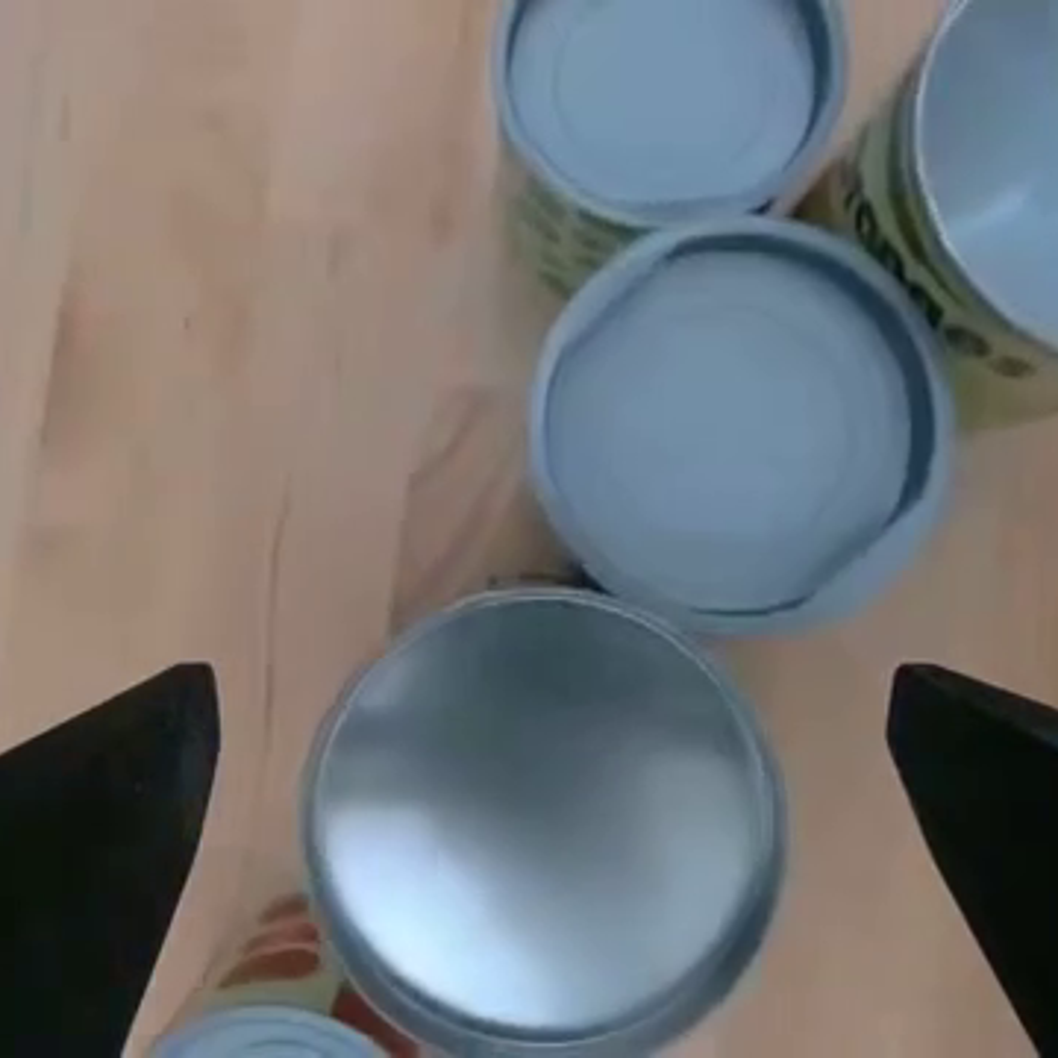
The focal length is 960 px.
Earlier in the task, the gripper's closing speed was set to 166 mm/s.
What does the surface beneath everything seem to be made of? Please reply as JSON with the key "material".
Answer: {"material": "wood"}
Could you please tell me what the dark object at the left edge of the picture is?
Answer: A black gripper finger
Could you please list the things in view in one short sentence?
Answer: Several cans stand on a surface, with two black gripper fingers at the sides.
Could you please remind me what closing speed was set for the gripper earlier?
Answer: 166 mm/s
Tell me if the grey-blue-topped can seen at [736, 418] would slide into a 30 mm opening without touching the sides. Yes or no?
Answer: no
